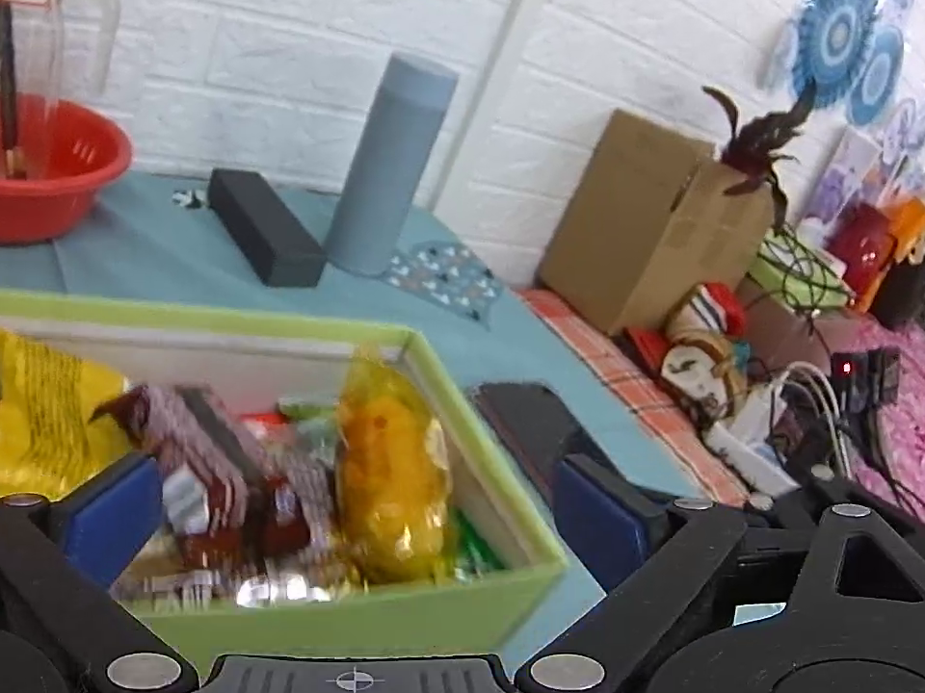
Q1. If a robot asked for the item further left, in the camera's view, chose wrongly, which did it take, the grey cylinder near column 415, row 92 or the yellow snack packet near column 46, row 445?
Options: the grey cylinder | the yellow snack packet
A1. the grey cylinder

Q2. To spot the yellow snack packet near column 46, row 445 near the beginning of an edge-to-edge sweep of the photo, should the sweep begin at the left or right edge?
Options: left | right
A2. left

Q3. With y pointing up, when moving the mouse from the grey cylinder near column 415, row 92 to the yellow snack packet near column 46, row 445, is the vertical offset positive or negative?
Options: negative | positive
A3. negative

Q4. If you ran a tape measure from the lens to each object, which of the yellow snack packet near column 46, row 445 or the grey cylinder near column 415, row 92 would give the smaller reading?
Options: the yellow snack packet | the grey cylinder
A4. the yellow snack packet

